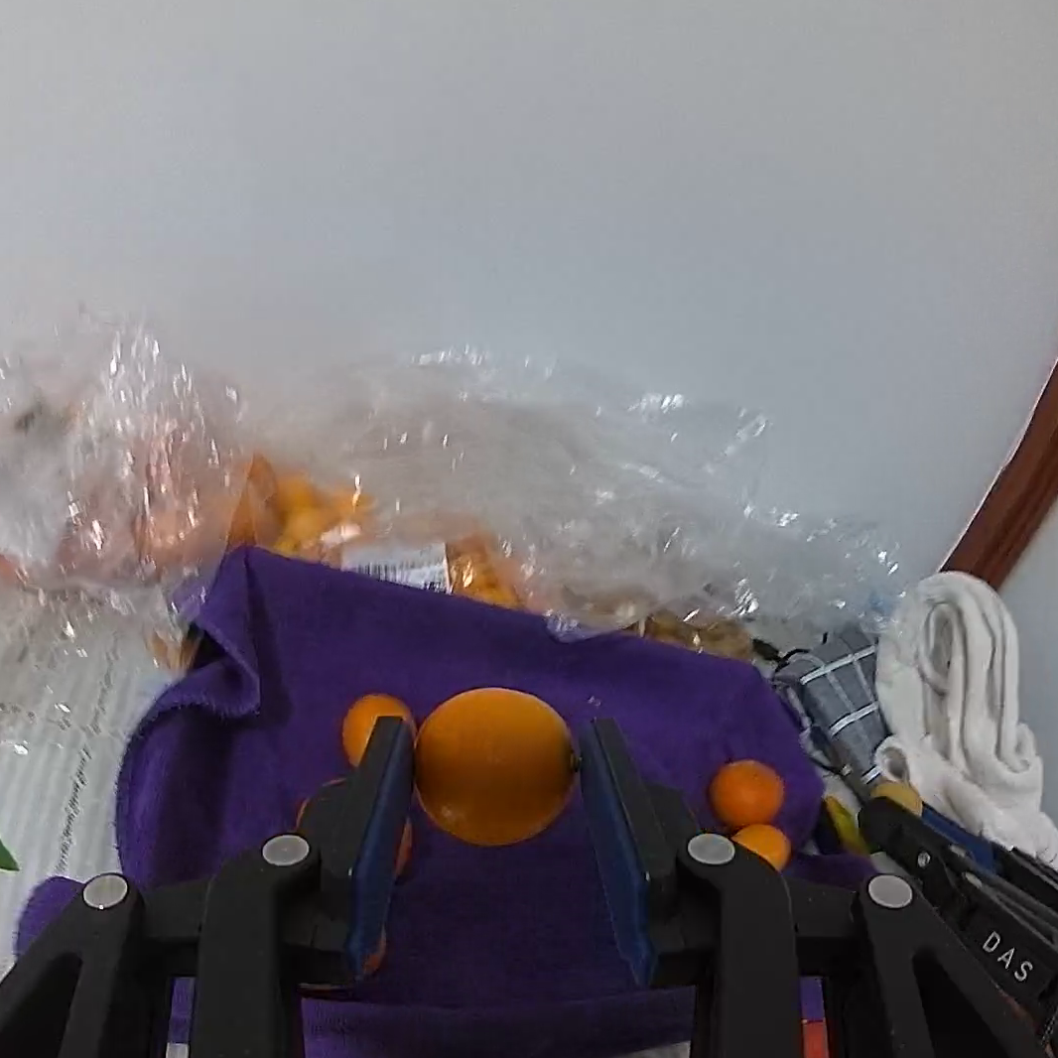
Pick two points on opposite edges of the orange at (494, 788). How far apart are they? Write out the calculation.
Actual size ≈ 3.4 cm
Edge pixels: (494, 688), (494, 845)
Size in the image = 845 − 688 = 157 px
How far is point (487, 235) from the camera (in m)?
0.321
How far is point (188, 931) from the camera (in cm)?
6.4
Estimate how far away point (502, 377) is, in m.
0.349
